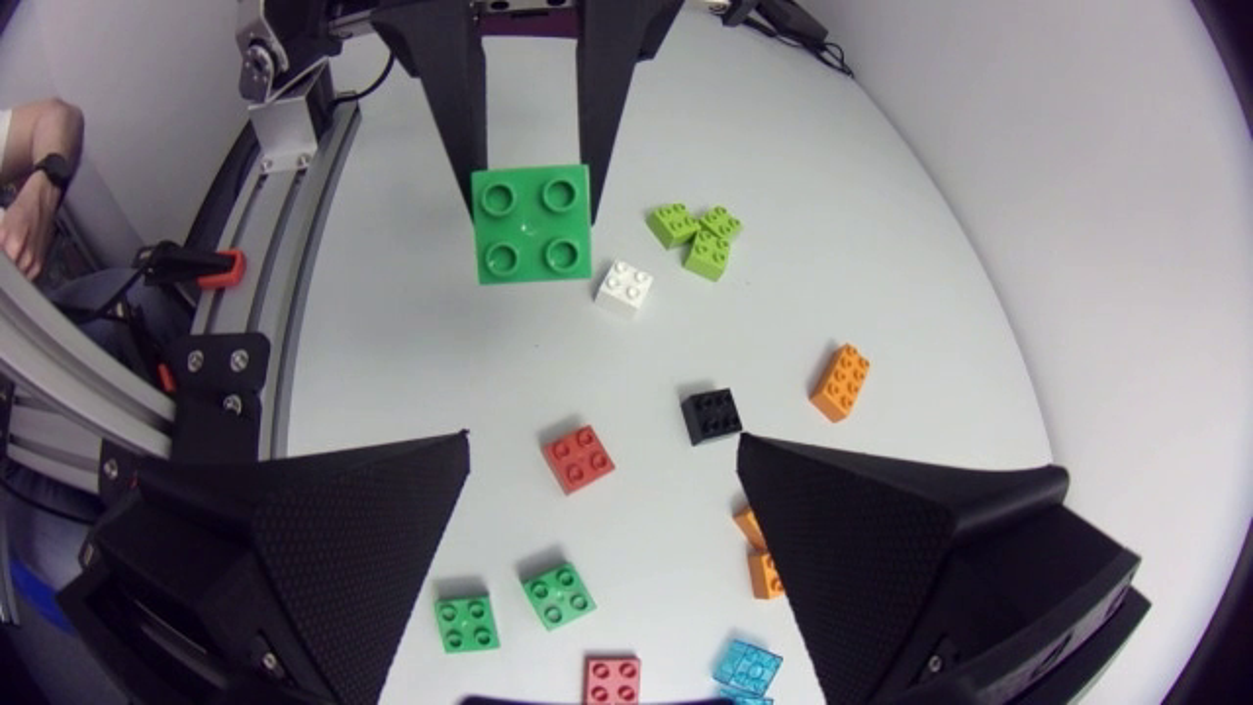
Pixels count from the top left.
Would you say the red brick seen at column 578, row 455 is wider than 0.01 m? Yep
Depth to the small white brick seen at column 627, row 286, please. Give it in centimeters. Depth: 31.8 cm.
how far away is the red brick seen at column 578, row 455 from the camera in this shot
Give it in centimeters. The red brick seen at column 578, row 455 sits about 25.4 cm away.
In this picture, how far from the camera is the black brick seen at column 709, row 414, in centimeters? It's about 28.5 cm away.
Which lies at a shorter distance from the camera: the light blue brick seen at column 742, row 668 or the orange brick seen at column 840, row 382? The light blue brick, by the look of it.
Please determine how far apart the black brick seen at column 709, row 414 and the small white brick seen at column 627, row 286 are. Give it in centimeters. Estimated: 10.6 cm.
